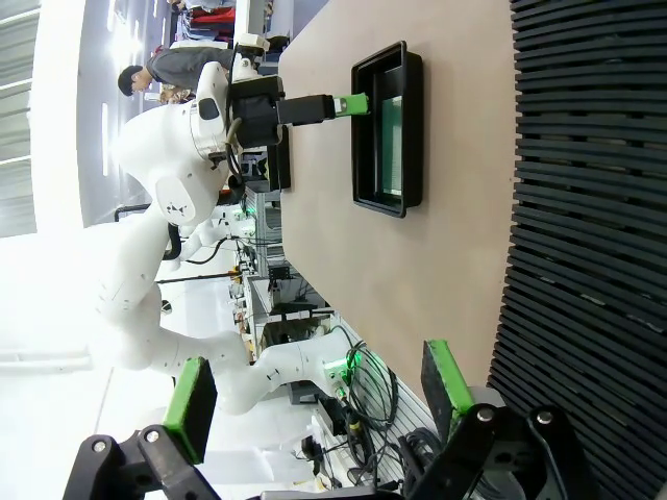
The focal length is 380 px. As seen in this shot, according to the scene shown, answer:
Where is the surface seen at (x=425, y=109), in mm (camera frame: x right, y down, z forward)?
(96, -158, 373)

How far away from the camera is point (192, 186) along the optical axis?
454 millimetres

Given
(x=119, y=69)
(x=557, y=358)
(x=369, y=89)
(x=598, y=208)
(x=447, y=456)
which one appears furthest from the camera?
(x=119, y=69)

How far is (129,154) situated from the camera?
1.435ft

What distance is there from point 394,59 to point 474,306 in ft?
0.931

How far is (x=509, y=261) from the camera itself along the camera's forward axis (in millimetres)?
263

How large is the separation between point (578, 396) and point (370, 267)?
37.6 centimetres

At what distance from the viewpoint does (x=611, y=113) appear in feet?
0.540

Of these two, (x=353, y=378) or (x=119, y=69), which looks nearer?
(x=353, y=378)

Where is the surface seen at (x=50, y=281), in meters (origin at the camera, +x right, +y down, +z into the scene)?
(-3.194, 0.261, 3.386)

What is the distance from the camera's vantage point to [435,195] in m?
0.381

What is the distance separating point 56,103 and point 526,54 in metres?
4.356

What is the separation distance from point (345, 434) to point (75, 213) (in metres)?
3.768

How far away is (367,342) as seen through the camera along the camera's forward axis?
1.924 ft

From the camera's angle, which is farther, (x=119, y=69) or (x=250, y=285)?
(x=119, y=69)

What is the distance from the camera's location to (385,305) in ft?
1.691

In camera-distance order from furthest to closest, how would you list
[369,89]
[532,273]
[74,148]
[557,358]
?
[74,148] > [369,89] > [532,273] > [557,358]

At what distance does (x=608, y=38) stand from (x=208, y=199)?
18.35 inches

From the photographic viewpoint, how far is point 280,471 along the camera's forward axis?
1.016 metres

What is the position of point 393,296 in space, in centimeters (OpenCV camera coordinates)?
(7.6, 5.0, 49.1)

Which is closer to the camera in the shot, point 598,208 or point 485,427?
point 485,427

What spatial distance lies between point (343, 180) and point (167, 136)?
29.7 centimetres

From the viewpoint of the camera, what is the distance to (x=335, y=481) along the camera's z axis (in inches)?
44.37
